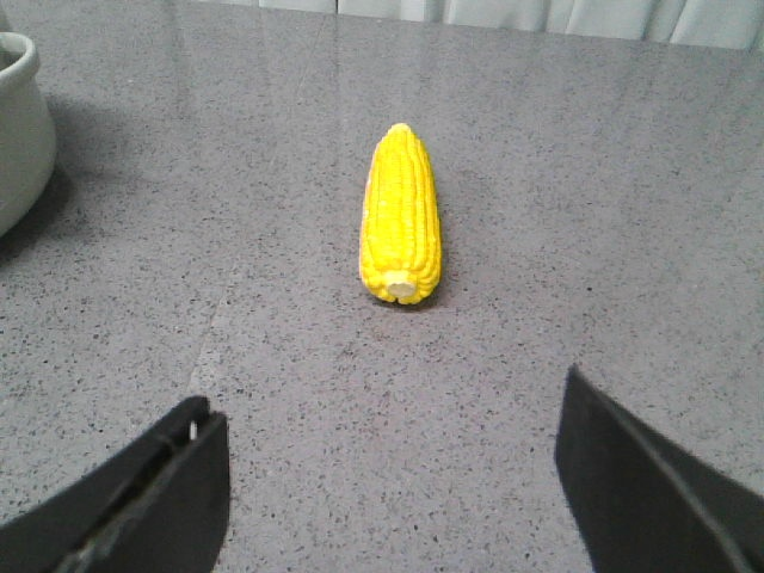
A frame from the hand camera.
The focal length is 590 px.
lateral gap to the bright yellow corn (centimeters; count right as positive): 1
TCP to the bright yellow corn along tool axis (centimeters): 25
